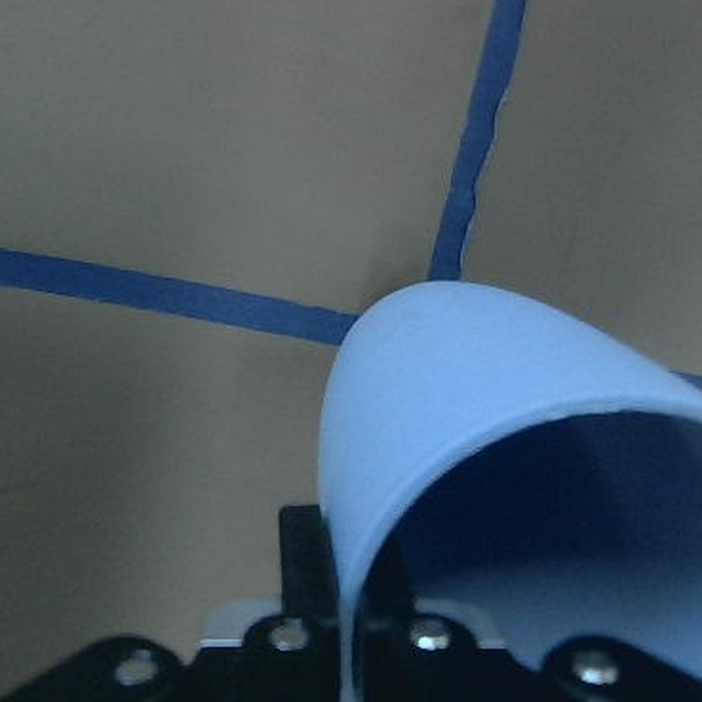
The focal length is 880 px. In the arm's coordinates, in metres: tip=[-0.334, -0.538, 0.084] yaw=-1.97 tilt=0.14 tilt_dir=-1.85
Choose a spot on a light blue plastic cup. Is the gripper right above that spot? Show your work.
Light blue plastic cup: pixel (558, 487)
Where the gripper would land: (262, 420)
Offset right in the picture ≈ 0.061 m
Offset up in the picture ≈ -0.003 m
Picture right, in the arm's axes = (cos(yaw), sin(yaw)) = (cos(-1.97), sin(-1.97)) = (-0.389, -0.921)
Picture up, in the arm's axes = (-sin(yaw), cos(yaw)) = (0.921, -0.389)
Move = offset right × picture right + offset up × picture up = 0.061 × (-0.389, -0.921) + (-0.003) × (0.921, -0.389) = (-0.026, -0.055) m
Goal = tip + move = (-0.334, -0.538) + (-0.026, -0.055) = (-0.360, -0.593) m
Length of the move = √((-0.026)² + (-0.055)²) = 0.061 m
Lined up (within 0.02 m)? 0.061 ≥ 0.02, so no
